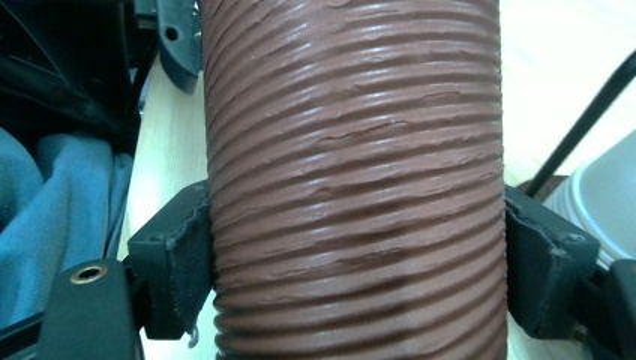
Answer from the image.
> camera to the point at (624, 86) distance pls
12.2 cm
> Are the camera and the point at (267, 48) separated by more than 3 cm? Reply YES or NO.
YES
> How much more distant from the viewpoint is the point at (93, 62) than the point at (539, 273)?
23.5 cm
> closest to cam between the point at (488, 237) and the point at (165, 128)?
the point at (488, 237)
